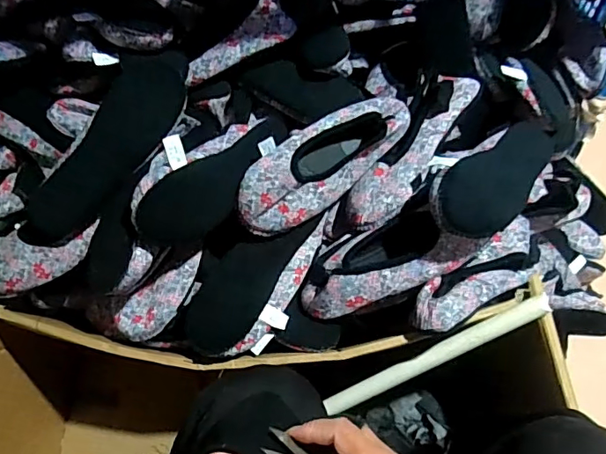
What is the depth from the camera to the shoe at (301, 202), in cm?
64.7
